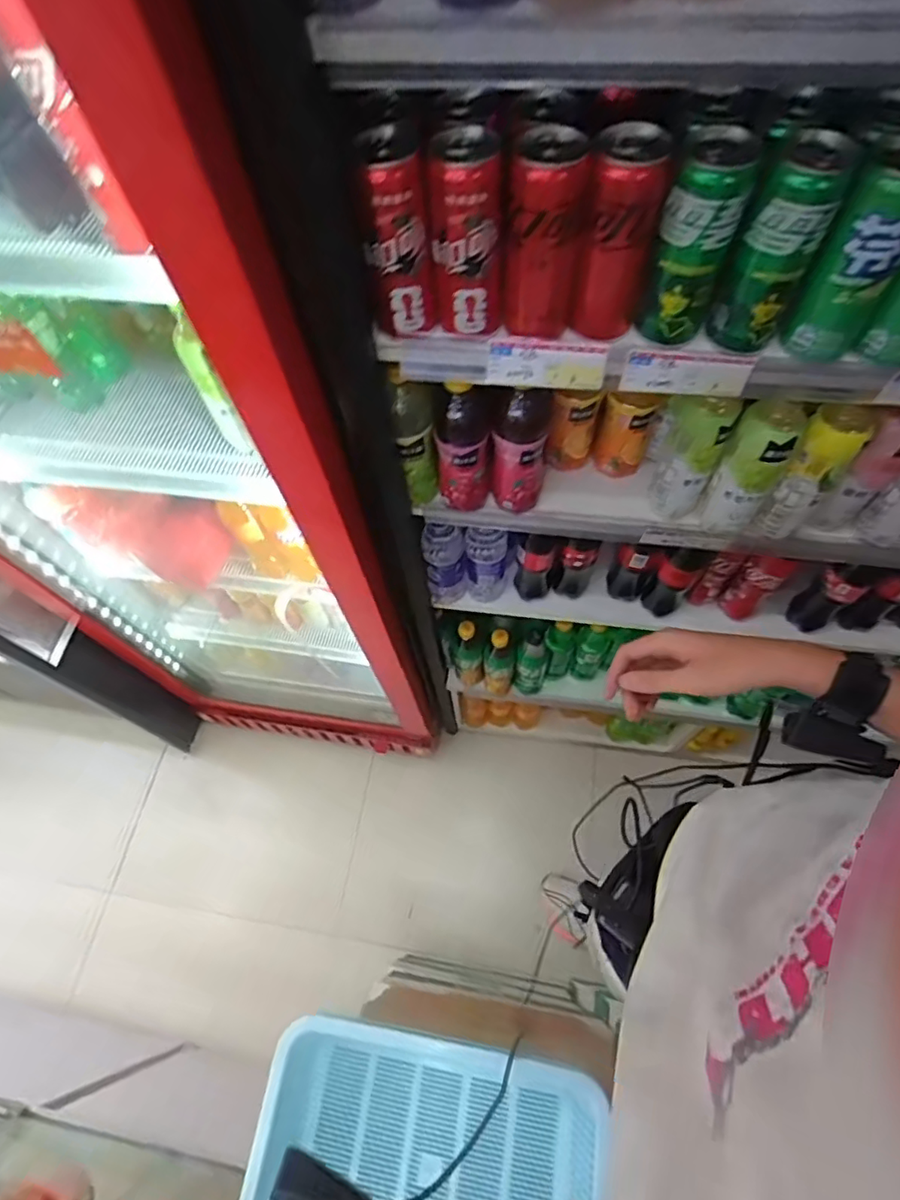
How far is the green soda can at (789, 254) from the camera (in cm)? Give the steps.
Edges: (835, 129), (724, 349)
True size ≈ 19.0 cm
Apparent size = √((835 - 724)² + (349 - 129)²) = 246 px
Focal length ≈ 590 px
Depth = focal length × true size / apparent size = 590 × 19.0 / 246 = 45.6 cm
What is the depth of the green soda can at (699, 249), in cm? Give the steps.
Edges: (735, 124), (652, 343)
True size ≈ 18.3 cm
Apparent size = √((735 - 652)² + (343 - 124)²) = 234 px
Depth = focal length × true size / apparent size = 590 × 18.3 / 234 = 46.1 cm
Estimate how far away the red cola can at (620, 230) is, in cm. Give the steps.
Edges: (640, 120), (605, 342)
True size ≈ 17.9 cm
Apparent size = √((640 - 605)² + (342 - 120)²) = 225 px
Depth = focal length × true size / apparent size = 590 × 17.9 / 225 = 46.9 cm
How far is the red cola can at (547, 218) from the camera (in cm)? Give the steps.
Edges: (555, 123), (529, 338)
True size ≈ 17.4 cm
Apparent size = √((555 - 529)² + (338 - 123)²) = 217 px
Depth = focal length × true size / apparent size = 590 × 17.4 / 217 = 47.3 cm
